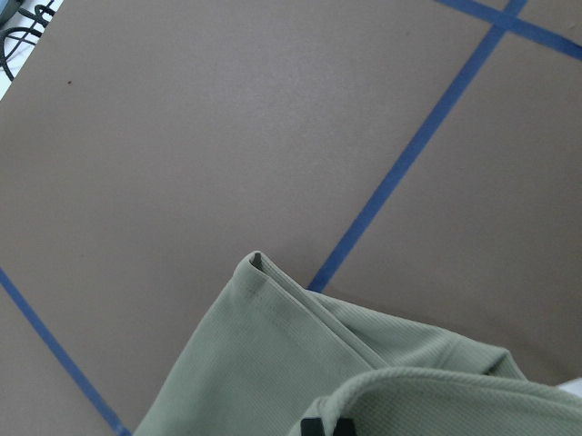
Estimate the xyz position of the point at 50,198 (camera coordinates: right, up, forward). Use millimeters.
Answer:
(-227, 17, 395)

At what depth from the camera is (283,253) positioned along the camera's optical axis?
294 mm

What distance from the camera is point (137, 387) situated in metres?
0.32

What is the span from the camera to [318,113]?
310mm

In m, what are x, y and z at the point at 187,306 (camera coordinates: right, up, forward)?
(-0.078, -0.067, 0.313)

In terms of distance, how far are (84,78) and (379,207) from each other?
0.32m

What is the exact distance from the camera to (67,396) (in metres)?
0.34

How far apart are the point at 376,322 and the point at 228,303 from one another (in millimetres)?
97

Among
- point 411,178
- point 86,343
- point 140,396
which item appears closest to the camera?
point 411,178

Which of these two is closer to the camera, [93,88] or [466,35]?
[466,35]

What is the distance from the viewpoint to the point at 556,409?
0.19 m

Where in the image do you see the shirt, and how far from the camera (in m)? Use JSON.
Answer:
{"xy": [299, 381], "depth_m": 0.260}

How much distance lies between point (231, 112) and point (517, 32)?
0.686 feet

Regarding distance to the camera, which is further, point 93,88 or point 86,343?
point 93,88

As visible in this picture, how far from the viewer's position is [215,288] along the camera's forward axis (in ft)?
1.01

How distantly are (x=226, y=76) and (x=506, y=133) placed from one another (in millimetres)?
216

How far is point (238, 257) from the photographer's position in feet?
1.00

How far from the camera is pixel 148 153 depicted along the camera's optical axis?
1.186ft
